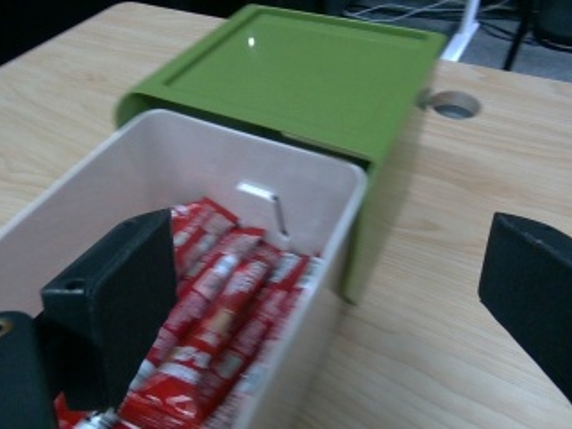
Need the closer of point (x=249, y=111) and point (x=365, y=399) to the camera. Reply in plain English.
Should be point (x=249, y=111).
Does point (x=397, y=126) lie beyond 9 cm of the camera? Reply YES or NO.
YES
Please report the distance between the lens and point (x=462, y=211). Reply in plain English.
I'd estimate 30.2 cm.
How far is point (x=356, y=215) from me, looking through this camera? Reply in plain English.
Somewhere near 16.3 cm.
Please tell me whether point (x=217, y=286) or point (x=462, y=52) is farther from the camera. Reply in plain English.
That would be point (x=462, y=52).
